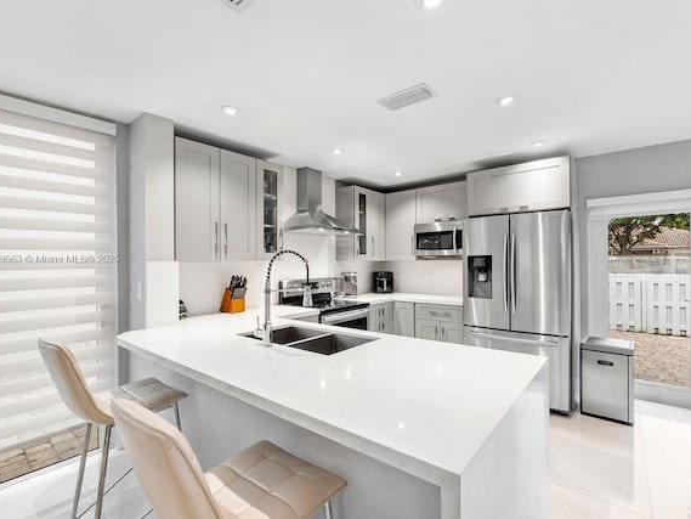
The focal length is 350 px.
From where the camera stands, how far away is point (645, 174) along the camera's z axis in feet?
10.3

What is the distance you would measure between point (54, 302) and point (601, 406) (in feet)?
14.0

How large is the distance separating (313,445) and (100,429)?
6.91ft

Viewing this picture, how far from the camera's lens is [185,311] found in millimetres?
2967

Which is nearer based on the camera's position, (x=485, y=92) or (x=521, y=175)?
(x=485, y=92)

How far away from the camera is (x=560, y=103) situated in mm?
2254

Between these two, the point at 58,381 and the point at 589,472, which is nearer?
the point at 58,381

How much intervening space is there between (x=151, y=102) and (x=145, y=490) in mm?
2268

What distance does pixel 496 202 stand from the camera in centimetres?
353

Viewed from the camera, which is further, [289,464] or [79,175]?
[79,175]

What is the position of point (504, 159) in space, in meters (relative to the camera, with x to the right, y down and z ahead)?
(1.62, -1.01, 3.53)

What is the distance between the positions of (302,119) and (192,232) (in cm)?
122

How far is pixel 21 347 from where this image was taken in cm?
223

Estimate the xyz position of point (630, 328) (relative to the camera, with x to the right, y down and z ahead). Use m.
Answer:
(2.79, 0.68, 3.34)

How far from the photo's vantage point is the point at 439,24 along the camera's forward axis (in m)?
1.52

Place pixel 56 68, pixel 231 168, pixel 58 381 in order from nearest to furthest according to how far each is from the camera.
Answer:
1. pixel 58 381
2. pixel 56 68
3. pixel 231 168

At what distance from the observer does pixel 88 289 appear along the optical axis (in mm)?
2514

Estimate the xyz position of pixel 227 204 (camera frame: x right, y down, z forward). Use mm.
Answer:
(-998, -465, 3030)

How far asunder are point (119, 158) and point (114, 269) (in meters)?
0.81

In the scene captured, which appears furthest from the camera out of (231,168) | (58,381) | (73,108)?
(231,168)

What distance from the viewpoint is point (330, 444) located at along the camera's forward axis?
1285 mm

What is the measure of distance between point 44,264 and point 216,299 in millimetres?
1287

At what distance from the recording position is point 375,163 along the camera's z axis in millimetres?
3696
